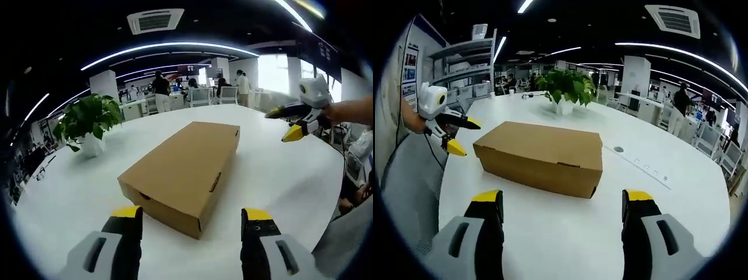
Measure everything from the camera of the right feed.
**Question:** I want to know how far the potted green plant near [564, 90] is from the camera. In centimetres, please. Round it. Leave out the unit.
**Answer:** 64

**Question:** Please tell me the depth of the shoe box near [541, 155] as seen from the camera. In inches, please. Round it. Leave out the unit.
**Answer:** 9

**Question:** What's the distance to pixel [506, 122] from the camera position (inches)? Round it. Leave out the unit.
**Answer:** 14

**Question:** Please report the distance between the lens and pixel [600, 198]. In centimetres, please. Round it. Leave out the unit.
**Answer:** 24

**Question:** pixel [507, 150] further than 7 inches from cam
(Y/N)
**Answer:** Y

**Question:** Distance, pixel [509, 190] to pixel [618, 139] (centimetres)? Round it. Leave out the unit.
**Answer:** 47

